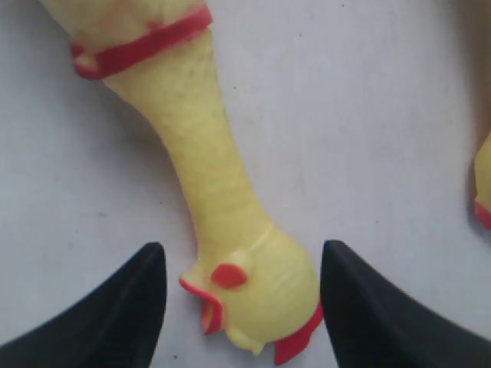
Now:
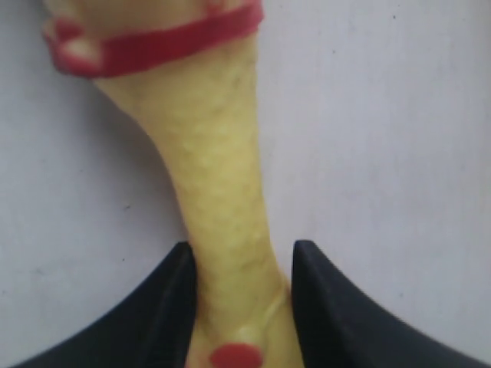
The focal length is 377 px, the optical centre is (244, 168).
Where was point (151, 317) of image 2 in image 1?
on the gripper
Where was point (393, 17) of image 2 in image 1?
[342, 11]
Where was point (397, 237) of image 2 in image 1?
[368, 179]
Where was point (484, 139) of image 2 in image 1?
[427, 96]
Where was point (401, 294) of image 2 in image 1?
[377, 225]
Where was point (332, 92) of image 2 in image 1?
[303, 71]
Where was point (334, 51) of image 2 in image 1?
[300, 41]
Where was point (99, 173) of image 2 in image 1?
[139, 145]
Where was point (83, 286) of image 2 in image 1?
[134, 229]
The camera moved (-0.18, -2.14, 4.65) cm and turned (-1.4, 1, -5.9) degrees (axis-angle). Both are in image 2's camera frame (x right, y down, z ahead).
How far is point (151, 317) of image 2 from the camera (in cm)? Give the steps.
Match in image 1: it moves with the camera, so can't triangulate
Estimated depth ≈ 7.6 cm
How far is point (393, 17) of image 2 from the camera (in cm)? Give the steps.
Match in image 1: (342, 11)
Lens distortion: small
With the camera's turn undone = (342, 11) rotated by (1.4, -1, 5.9) degrees = (352, 12)
Parallax in x = 352 - 393 = -41 px
Pixels from centre = 352 - 244 = 108 px
Depth = (focal length · move right - pixels from centre · move ahead) / parallax = (377 · (-0.18) - 108 · 4.65) / (-41) = (-67.86 - 502.2) / (-41) = -570.06 / (-41) = 13.9 cm
